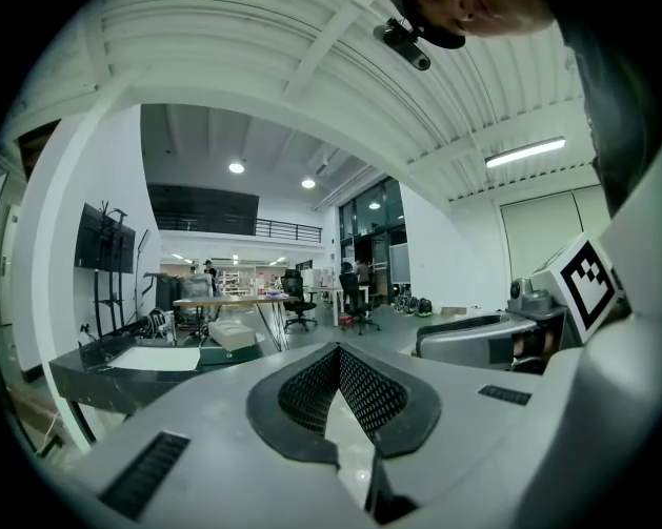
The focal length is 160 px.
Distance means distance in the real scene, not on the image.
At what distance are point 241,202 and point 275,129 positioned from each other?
3199mm

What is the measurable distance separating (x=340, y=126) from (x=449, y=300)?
3.904 m

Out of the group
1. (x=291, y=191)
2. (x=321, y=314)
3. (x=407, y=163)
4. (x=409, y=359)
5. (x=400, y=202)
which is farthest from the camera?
(x=291, y=191)

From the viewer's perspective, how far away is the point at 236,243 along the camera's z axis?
5648mm

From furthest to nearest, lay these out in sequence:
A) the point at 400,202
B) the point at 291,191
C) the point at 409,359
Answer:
the point at 291,191 → the point at 400,202 → the point at 409,359

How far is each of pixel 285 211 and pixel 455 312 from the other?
7088 mm

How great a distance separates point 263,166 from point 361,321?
20.120ft

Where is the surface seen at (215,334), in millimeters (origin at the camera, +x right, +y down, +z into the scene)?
(-501, 304, 568)

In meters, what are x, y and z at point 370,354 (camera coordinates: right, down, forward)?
(0.024, 0.055, 0.087)

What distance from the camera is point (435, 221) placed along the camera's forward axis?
3442mm

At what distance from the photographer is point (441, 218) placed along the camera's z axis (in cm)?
331.3

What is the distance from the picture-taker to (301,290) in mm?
3217

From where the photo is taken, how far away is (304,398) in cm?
7.1

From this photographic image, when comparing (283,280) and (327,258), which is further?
(327,258)

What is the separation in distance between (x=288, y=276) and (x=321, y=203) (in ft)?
15.795

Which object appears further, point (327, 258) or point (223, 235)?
point (327, 258)

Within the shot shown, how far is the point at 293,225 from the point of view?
696.9 cm

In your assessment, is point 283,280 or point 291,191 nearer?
point 283,280

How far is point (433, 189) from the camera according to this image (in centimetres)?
251.0

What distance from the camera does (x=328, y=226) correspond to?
7.346 metres

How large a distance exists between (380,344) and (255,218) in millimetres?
6299

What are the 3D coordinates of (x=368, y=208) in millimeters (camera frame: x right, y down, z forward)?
(1417, -2103, 5693)

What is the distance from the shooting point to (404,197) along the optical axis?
13.542 feet
